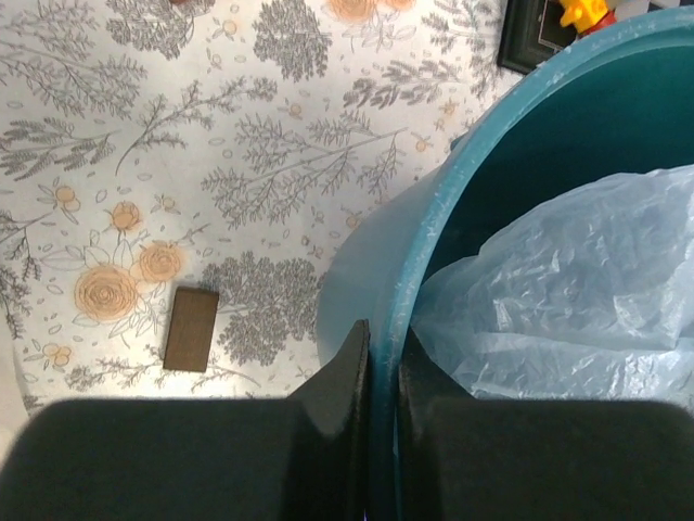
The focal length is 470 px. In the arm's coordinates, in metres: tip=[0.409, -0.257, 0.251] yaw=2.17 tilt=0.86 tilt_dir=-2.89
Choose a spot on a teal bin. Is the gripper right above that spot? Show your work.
Teal bin: at (609, 113)
Going straight down, the gripper lands at: (280, 267)
Gap right in the picture ≈ 0.088 m
Gap up in the picture ≈ 0.073 m
Picture right, in the arm's axes = (cos(yaw), sin(yaw)) = (cos(2.17), sin(2.17)) = (-0.564, 0.826)
Picture up, in the arm's axes = (-sin(yaw), cos(yaw)) = (-0.826, -0.564)
Move = gap right × picture right + gap up × picture up = 0.088 × (-0.564, 0.826) + 0.073 × (-0.826, -0.564) = (-0.110, 0.032) m
New position = tip + move = (0.409, -0.257) + (-0.110, 0.032) = (0.299, -0.225) m
Distance to move = √((-0.110)² + 0.032²) = 0.115 m
Lined up (within 0.02 m)? 0.115 ≥ 0.02, so no
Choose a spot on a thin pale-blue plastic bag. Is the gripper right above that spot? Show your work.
Thin pale-blue plastic bag: at (657, 290)
Going straight down, the gripper lands at: (280, 267)
Gap right in the picture ≈ 0.058 m
Gap up in the picture ≈ 0.014 m, after correcting for the viewing angle (in raw pixels, the point is below the landing spot)
Picture right, in the arm's axes = (cos(yaw), sin(yaw)) = (cos(2.17), sin(2.17)) = (-0.564, 0.826)
Picture up, in the arm's axes = (-sin(yaw), cos(yaw)) = (-0.826, -0.564)
Move = gap right × picture right + gap up × picture up = 0.058 × (-0.564, 0.826) + 0.014 × (-0.826, -0.564) = (-0.044, 0.040) m
New position = tip + move = (0.409, -0.257) + (-0.044, 0.040) = (0.365, -0.217) m
Distance to move = √((-0.044)² + 0.040²) = 0.059 m
Lined up (within 0.02 m)? 0.059 ≥ 0.02, so no
